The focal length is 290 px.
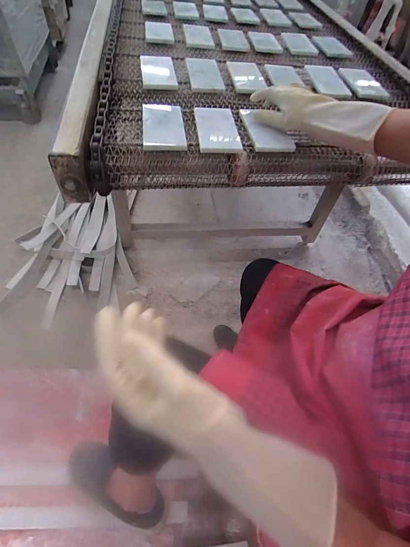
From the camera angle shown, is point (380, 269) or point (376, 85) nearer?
point (376, 85)

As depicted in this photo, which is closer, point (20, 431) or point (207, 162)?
point (207, 162)

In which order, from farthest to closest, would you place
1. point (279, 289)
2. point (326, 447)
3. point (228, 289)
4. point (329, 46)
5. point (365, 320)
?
point (228, 289) → point (329, 46) → point (279, 289) → point (365, 320) → point (326, 447)

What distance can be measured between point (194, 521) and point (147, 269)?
81.0 cm

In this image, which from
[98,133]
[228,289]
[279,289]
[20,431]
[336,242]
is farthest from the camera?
[336,242]

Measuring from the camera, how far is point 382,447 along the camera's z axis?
0.231m

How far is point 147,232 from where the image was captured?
1.212m

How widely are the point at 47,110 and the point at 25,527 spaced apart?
2.051m

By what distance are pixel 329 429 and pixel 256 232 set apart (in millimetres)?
1013

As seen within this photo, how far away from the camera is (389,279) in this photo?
126.0 centimetres

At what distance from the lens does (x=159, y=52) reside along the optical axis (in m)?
0.758

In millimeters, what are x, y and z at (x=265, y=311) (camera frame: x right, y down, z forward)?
(116, 73, 560)

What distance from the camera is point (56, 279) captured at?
117.9cm

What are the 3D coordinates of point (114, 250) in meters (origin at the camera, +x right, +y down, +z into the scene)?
(-0.361, -0.091, 1.158)

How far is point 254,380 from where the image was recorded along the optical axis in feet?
1.264

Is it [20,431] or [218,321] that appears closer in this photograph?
[20,431]

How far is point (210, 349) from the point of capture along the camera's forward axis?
3.259ft

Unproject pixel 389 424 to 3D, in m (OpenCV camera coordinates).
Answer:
(0.150, 0.122, 0.237)

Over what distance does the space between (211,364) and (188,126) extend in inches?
17.66

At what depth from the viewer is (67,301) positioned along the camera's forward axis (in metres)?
1.108

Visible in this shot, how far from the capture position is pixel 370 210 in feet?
4.934

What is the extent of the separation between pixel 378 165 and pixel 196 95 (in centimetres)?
40.7

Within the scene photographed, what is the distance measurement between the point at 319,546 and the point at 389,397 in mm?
135
